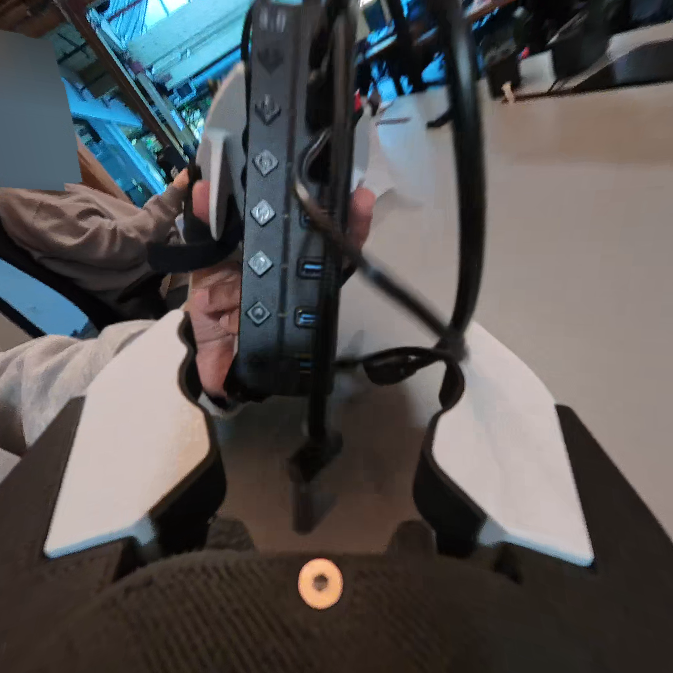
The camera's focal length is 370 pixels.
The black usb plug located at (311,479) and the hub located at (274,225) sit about 14.0 cm from each other.
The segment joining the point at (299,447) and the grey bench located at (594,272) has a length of 21.5 cm.
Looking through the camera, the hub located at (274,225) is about 15.8 cm away.
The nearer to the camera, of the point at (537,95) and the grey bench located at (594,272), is the grey bench located at (594,272).
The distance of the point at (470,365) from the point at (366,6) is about 498.4 cm.
